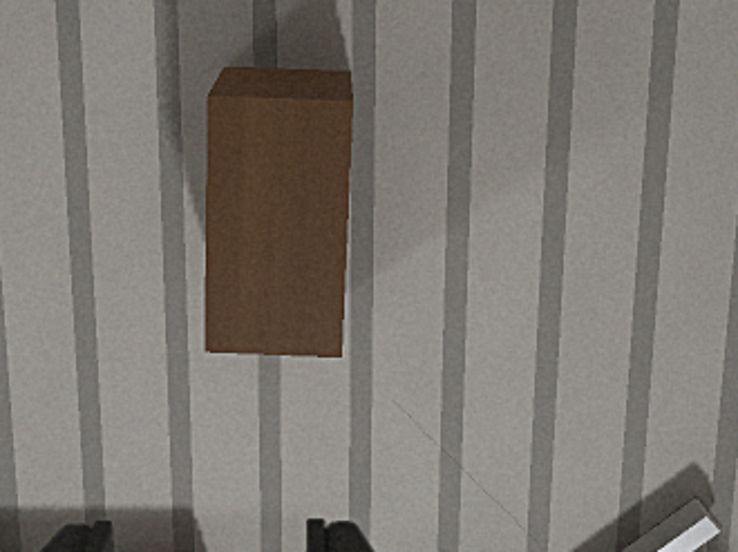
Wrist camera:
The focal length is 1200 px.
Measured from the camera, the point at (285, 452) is 0.266m away.
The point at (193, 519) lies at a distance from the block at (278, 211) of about 0.090m.
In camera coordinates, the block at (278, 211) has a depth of 0.214m.
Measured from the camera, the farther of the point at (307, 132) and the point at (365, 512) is the point at (365, 512).
